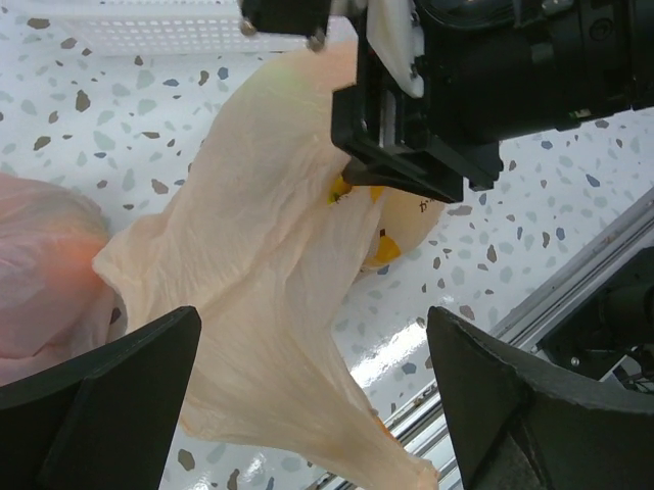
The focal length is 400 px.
Does the camera see the spot at (15, 189) at a greater distance than the spot at (106, 111)? Reply YES or NO. NO
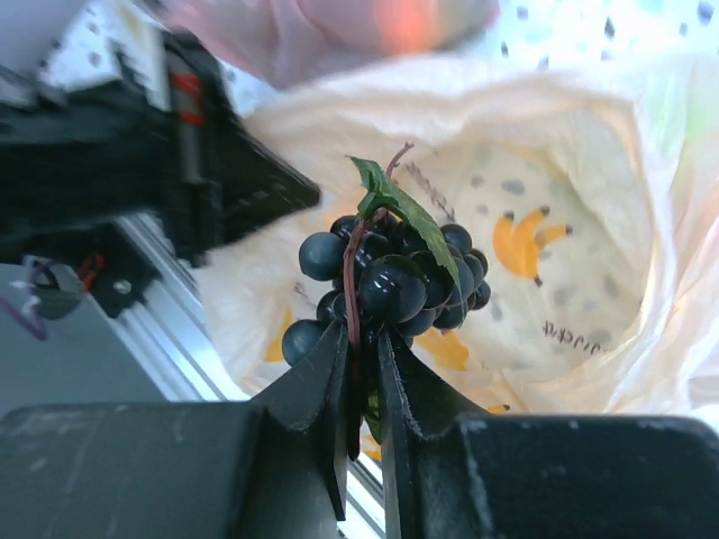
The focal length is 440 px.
Does the camera see the spot at (24, 172) at a greater distance than the spot at (410, 113)? Reply YES or NO. NO
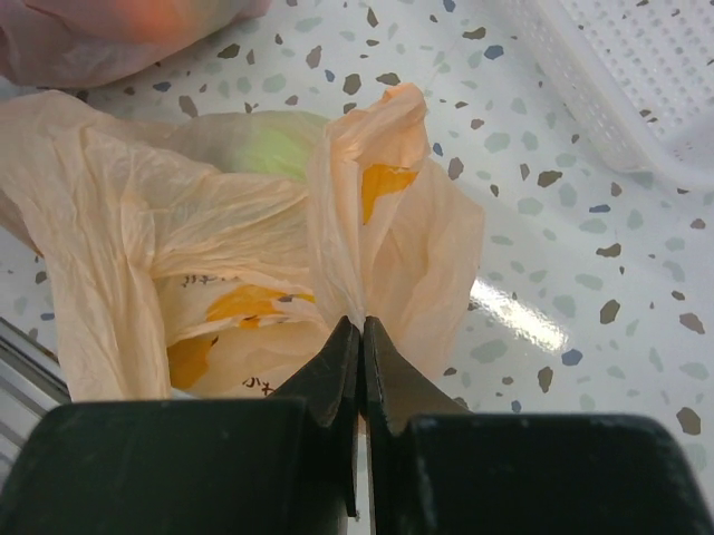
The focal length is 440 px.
Does the camera see the spot at (624, 158) at a greater distance than the spot at (267, 84)? Reply YES or NO. NO
